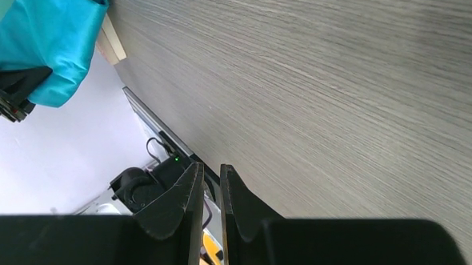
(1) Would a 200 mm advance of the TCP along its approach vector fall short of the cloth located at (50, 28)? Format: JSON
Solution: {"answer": true}
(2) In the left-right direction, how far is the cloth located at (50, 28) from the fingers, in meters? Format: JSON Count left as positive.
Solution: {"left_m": 0.256}
